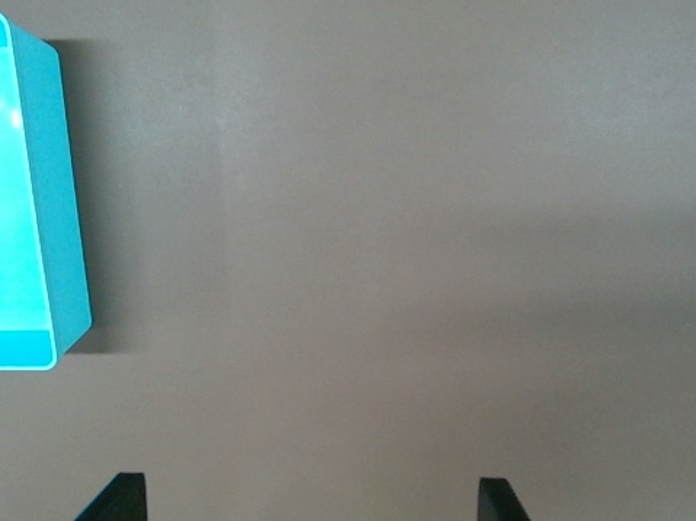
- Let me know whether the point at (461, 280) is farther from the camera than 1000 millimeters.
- No.
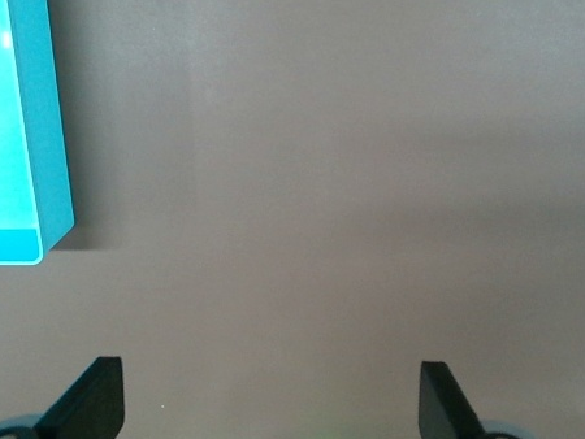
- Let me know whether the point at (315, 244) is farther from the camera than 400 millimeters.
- Yes.
